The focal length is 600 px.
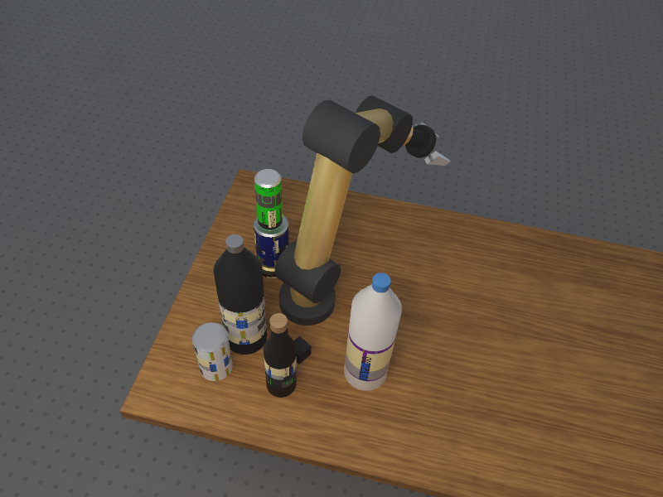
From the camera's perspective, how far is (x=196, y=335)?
1133mm

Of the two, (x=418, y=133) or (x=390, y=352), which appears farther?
(x=418, y=133)

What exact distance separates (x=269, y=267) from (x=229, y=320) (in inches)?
8.71

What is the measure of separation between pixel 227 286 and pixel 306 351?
0.818ft

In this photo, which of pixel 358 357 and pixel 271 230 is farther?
pixel 271 230

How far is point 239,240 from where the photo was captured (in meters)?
1.039

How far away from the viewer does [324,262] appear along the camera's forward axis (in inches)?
47.33

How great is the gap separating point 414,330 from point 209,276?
0.477 m

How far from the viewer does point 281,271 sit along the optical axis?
122.8cm

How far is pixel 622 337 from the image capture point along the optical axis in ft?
4.319

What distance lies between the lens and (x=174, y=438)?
1.944 meters

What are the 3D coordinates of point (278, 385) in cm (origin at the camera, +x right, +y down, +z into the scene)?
(-10.0, 26.1, 115.3)

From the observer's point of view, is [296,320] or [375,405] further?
[296,320]

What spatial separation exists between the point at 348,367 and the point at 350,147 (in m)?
0.437

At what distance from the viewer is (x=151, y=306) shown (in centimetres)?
226.3

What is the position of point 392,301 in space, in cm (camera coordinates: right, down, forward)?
(10.3, 9.1, 102.5)

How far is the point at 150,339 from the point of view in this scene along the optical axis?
85.54 inches

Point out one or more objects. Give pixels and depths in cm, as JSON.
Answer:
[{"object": "block", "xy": [302, 349], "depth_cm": 122.3}, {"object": "can", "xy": [271, 243], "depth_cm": 128.6}, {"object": "bottle", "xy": [241, 296], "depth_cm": 109.2}]
